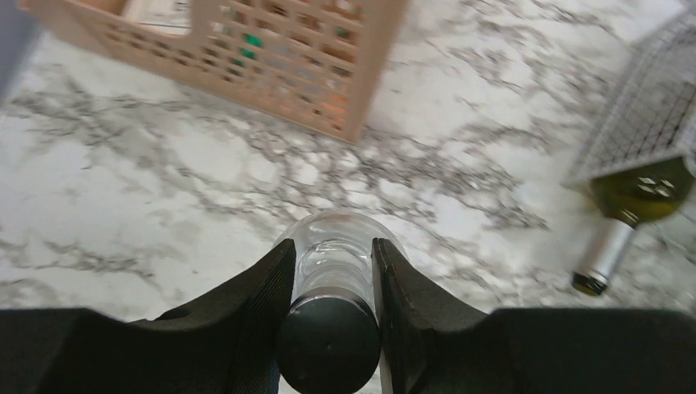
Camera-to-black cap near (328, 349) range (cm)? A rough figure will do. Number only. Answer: 10
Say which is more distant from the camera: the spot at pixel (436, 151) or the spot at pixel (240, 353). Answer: spot at pixel (436, 151)
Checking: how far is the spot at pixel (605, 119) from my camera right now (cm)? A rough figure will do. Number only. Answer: 37
